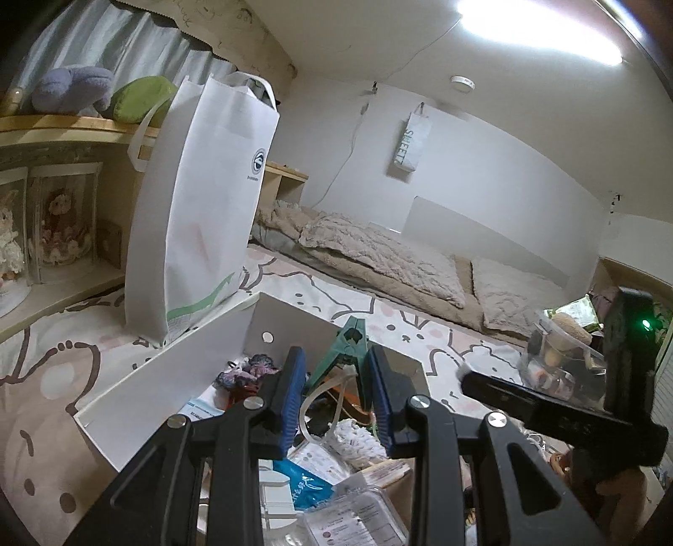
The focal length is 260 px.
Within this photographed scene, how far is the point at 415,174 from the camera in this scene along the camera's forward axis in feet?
3.841

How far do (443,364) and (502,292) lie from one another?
610mm

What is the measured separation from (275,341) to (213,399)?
0.438 feet

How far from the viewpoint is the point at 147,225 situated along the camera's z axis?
0.847 ft

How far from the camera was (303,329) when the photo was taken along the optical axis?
1.207 feet

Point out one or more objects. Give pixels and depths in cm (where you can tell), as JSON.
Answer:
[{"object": "clear plastic tub", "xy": [560, 357]}, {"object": "wooden shelf", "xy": [51, 126]}, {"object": "green spring clamp", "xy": [351, 340], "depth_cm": 12.7}, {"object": "tall white tote bag", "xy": [202, 202], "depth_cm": 29.7}, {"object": "white open box", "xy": [168, 378], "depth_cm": 19.2}]

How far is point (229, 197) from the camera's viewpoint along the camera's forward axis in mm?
338

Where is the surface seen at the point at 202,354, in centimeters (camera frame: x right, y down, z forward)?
(-14.2, 7.2, 24.7)

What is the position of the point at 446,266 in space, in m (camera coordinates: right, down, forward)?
(0.482, -0.092, 1.034)

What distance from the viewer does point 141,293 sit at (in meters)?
0.285

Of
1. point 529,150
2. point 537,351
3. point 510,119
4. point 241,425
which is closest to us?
point 241,425

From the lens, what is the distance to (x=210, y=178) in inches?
11.46

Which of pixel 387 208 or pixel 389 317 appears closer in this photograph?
pixel 389 317

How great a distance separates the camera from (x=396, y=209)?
49.07 inches

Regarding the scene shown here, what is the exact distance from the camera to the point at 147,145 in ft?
1.015

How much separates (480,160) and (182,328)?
143.7cm

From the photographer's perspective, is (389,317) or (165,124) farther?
(389,317)

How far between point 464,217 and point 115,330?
1.416 meters
